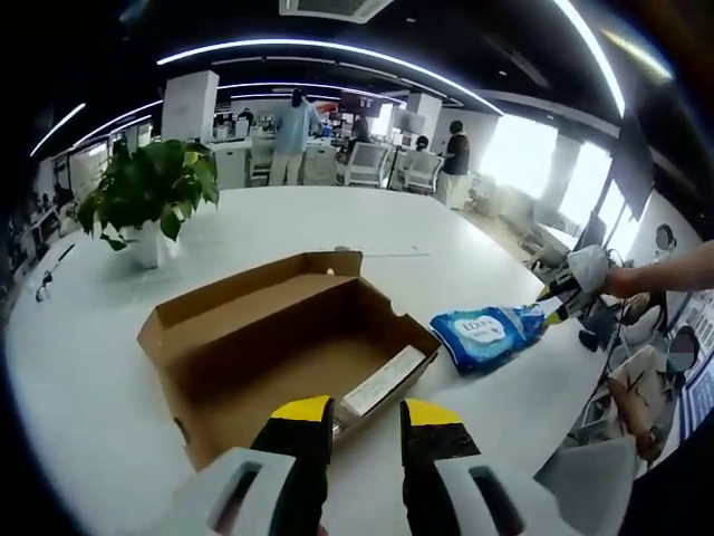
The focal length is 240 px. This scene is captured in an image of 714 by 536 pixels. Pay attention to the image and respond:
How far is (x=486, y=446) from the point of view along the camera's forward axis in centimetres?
24.6

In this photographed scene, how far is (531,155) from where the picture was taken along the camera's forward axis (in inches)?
119.37

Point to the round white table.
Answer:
[100,391]

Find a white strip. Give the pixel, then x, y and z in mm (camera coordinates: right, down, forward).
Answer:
(385, 380), at (20, 99, 245)

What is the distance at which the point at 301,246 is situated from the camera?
0.55 meters

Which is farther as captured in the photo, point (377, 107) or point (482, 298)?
point (377, 107)

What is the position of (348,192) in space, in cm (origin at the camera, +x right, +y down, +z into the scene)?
(-8.3, -42.5, 95.7)

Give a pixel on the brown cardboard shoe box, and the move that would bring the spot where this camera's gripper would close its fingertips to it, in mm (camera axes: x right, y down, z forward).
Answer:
(268, 335), offset (-119, 5, 141)

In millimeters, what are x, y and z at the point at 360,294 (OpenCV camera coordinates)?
(-10, 5, 341)

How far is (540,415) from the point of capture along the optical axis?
0.28 meters

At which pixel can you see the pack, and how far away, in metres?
(485, 335), 0.357 metres

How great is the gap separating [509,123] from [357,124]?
11.427ft

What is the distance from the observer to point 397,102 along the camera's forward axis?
14.801 ft

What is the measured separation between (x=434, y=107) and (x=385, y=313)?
5.75m

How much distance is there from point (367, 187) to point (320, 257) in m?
2.40

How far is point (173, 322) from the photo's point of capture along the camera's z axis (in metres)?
0.27

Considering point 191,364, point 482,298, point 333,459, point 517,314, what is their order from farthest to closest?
point 482,298 > point 517,314 > point 333,459 > point 191,364

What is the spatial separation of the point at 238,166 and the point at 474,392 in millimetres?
3098

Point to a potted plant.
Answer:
(151, 201)

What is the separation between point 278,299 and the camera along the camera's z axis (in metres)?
0.30

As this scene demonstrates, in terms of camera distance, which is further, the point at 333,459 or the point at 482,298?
the point at 482,298

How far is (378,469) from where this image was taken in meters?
0.21
